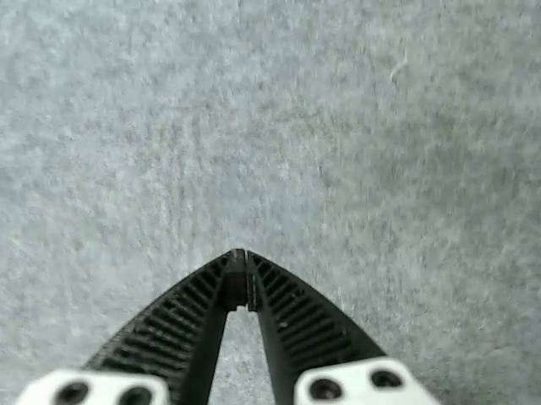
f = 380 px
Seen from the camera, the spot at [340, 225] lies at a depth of 227 millimeters.
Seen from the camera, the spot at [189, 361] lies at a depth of 83 millimeters.
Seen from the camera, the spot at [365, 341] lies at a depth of 88 millimeters.
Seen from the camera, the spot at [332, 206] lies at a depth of 228 millimeters.
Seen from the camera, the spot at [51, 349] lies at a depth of 259 millimeters.
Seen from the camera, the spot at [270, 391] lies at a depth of 233 millimeters.
